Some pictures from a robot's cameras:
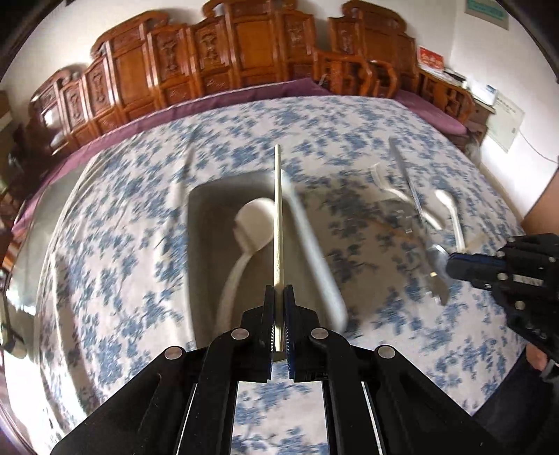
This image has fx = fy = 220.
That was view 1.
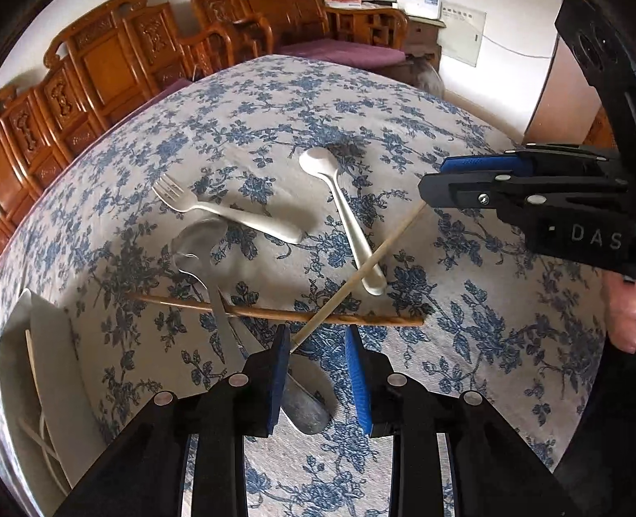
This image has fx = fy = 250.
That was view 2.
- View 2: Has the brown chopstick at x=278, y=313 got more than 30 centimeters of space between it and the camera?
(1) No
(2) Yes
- (1) No
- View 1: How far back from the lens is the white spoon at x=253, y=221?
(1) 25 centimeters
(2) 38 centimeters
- (1) 25 centimeters
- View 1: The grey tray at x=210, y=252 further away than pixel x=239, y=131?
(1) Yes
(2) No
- (2) No
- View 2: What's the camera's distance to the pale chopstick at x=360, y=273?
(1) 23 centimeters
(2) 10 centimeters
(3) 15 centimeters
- (3) 15 centimeters
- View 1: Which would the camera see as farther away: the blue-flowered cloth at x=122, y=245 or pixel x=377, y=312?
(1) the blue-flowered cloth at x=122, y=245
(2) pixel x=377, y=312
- (1) the blue-flowered cloth at x=122, y=245
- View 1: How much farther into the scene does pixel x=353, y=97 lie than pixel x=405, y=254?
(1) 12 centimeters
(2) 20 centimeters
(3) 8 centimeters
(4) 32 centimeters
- (4) 32 centimeters
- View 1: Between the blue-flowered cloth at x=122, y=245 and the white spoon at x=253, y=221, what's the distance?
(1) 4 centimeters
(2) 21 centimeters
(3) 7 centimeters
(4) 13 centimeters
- (2) 21 centimeters
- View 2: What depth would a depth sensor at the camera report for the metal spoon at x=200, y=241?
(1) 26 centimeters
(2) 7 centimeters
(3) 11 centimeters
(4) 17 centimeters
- (4) 17 centimeters
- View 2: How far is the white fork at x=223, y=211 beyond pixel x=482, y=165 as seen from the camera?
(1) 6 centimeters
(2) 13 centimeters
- (1) 6 centimeters
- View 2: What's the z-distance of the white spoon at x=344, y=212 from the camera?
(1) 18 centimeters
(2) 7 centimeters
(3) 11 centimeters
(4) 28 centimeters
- (1) 18 centimeters
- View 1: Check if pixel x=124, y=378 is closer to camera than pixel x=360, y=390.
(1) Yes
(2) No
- (2) No
